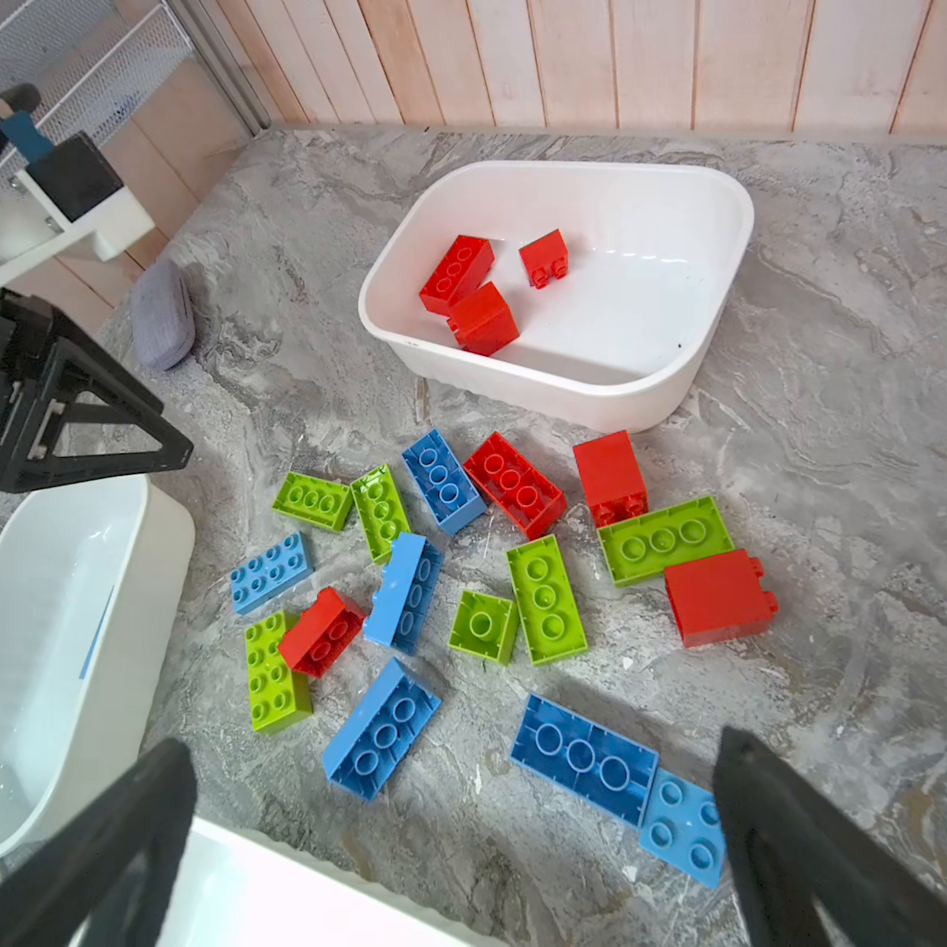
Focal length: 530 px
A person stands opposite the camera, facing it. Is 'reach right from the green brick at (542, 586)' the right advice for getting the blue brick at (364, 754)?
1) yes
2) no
1) yes
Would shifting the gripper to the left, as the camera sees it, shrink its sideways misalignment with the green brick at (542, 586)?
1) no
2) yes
1) no
